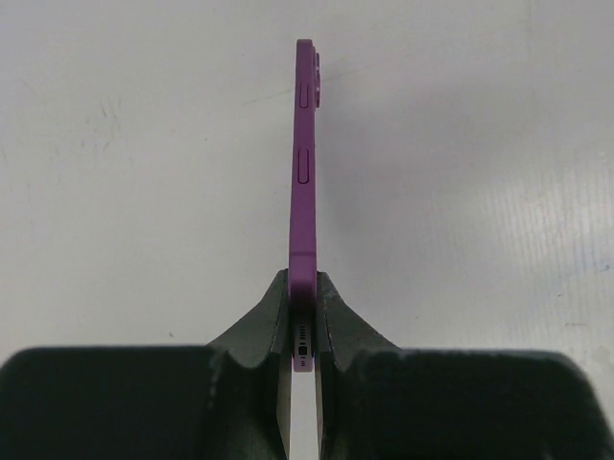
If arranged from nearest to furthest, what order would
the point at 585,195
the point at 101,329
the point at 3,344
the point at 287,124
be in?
the point at 585,195 < the point at 287,124 < the point at 101,329 < the point at 3,344

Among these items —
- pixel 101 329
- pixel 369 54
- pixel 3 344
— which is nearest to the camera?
pixel 369 54

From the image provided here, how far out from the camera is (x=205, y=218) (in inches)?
11.82

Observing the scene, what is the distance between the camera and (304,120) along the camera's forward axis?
13.9 centimetres

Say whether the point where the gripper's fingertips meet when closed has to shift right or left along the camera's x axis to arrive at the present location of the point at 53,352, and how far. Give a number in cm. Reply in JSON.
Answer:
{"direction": "left", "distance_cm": 2.2}

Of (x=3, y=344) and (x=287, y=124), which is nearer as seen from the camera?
(x=287, y=124)

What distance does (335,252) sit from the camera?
26.3cm

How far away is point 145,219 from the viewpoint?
32.4 centimetres

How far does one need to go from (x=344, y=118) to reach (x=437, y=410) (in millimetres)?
240

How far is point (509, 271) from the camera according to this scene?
0.224m

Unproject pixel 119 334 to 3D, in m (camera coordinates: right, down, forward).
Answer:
(-0.178, 0.093, 0.350)

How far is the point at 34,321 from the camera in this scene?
397 mm

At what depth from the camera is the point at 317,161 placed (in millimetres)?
261

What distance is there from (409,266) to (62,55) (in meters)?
0.361

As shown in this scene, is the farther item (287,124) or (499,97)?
(287,124)

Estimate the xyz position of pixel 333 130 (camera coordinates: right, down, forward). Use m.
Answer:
(0.016, -0.071, 0.255)

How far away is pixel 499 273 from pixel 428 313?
0.164ft

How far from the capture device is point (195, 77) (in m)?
0.291

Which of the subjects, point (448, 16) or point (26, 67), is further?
point (26, 67)

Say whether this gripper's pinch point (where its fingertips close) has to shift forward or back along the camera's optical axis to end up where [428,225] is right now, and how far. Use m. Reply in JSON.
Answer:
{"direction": "forward", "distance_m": 0.089}

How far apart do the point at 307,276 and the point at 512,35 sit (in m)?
0.198

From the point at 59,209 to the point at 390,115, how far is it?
325 millimetres

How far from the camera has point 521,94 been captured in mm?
213

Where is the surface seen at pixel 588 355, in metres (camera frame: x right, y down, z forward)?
(0.160, 0.068, 0.213)

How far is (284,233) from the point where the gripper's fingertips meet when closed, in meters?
0.129

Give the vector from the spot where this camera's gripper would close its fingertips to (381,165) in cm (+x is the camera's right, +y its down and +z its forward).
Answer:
(4.9, -6.3, 9.6)

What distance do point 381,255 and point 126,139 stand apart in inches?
9.42
